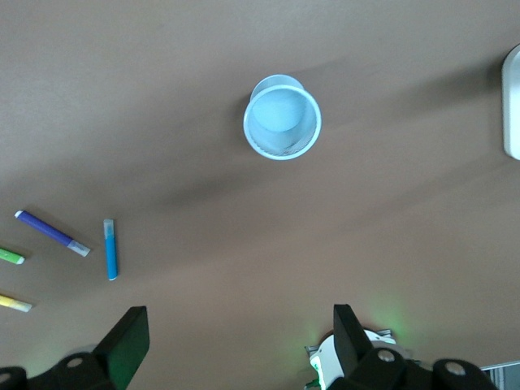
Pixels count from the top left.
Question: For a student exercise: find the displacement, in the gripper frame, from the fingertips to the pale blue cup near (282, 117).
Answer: right: 4.3 centimeters, up: 13.8 centimeters, forward: 30.4 centimeters

